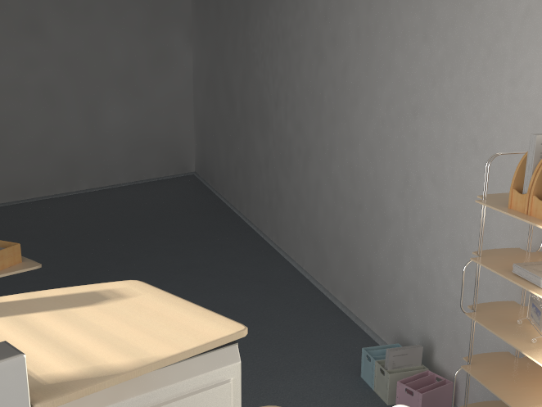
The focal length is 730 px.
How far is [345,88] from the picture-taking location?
5262mm

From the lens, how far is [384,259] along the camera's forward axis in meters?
4.82

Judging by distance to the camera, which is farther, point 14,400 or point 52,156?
point 52,156

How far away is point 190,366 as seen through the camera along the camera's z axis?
5.52 feet

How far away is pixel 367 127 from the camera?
4.95m

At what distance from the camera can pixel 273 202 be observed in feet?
23.4

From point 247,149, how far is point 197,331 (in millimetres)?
6511

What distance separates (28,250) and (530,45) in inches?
205

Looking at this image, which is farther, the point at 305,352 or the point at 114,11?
the point at 114,11

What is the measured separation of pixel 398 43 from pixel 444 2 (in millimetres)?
553

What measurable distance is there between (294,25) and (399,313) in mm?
2777

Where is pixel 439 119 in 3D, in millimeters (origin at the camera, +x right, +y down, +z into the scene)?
(925, -458, 4059)

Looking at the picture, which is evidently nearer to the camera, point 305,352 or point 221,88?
point 305,352

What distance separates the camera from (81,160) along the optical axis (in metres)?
9.42

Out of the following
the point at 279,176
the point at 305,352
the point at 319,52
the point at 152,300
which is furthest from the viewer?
the point at 279,176

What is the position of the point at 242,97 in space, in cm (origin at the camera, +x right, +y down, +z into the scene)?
(-31, -115, 795)

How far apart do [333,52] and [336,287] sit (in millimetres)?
1790

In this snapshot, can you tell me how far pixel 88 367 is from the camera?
128cm

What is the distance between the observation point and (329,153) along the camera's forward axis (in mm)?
5633

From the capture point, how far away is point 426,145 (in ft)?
13.8

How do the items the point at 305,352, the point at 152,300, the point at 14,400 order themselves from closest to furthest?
the point at 14,400
the point at 152,300
the point at 305,352

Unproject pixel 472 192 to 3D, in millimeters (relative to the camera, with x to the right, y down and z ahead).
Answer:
(1038, -57, 3780)

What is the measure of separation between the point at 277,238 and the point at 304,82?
167 centimetres
